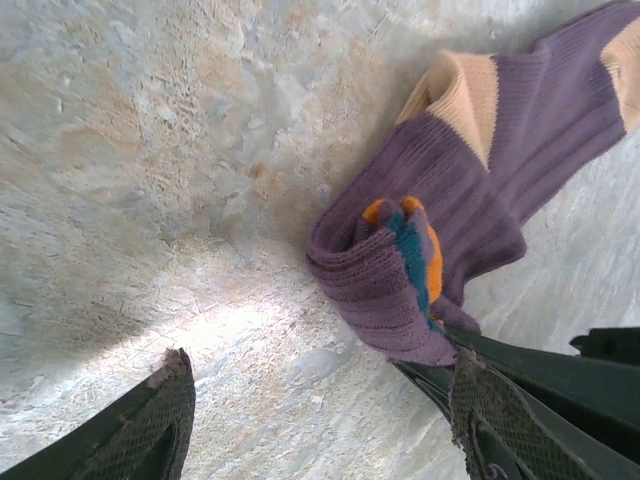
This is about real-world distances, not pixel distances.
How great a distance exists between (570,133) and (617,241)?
0.491 ft

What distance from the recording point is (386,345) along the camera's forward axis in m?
0.13

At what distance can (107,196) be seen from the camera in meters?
0.10

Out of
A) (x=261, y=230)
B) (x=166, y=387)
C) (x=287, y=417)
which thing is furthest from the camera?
(x=287, y=417)

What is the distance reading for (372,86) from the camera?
13.7 centimetres

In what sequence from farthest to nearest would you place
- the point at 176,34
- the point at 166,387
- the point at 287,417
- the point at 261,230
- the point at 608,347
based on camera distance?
the point at 608,347, the point at 287,417, the point at 261,230, the point at 176,34, the point at 166,387

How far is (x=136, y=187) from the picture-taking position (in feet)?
0.34

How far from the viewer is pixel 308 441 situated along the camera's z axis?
159mm

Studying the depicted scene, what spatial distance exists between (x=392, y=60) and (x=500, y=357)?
11.1 centimetres

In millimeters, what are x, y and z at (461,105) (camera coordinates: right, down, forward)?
(51, -49, 139)

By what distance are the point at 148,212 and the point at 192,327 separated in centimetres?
3.8

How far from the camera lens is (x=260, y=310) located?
13.2 centimetres

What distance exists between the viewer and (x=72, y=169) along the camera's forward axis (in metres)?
0.09

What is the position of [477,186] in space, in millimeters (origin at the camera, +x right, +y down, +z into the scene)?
(63, -22, 155)

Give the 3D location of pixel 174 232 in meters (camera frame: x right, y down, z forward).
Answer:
(-0.041, -0.003, 0.110)

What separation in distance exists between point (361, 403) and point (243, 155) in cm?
11.8

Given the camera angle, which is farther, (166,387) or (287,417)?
(287,417)

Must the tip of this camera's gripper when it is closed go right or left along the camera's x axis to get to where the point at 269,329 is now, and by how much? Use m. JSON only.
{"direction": "left", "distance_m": 0.018}

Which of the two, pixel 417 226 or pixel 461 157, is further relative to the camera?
pixel 461 157

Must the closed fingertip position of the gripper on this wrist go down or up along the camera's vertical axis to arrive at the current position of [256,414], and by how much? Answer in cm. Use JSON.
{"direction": "down", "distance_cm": 2.9}

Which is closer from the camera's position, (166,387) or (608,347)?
(166,387)

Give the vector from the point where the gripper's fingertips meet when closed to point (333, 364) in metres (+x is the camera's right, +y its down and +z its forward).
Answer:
(0.005, 0.016, 0.061)

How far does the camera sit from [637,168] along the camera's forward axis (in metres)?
0.29

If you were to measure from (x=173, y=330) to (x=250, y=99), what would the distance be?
72 mm

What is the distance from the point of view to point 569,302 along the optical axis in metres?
0.27

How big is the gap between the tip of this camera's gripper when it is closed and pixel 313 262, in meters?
0.04

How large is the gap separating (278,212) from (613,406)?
0.12 metres
